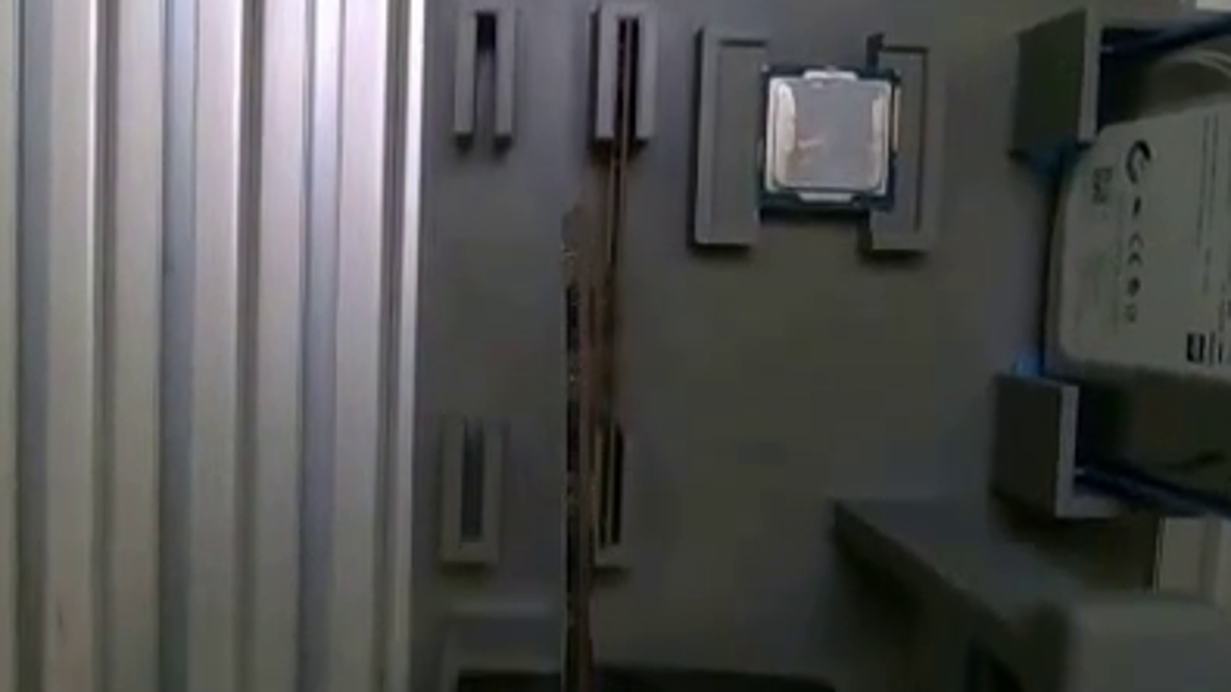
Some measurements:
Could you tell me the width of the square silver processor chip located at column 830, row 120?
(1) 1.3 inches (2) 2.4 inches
1
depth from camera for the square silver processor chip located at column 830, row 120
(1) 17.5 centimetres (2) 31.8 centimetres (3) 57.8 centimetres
2
